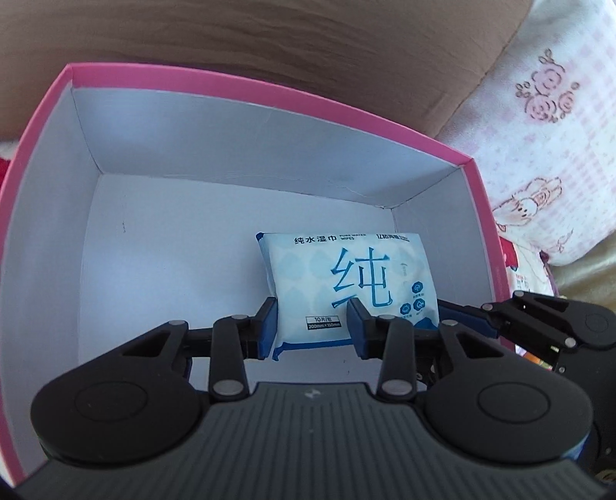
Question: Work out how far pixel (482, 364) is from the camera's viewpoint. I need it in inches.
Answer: 2.4 inches

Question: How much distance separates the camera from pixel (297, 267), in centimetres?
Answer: 15.3 centimetres

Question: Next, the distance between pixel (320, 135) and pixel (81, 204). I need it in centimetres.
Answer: 16.9 centimetres

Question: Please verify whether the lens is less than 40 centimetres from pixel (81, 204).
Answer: Yes

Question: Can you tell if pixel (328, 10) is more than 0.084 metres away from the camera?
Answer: Yes

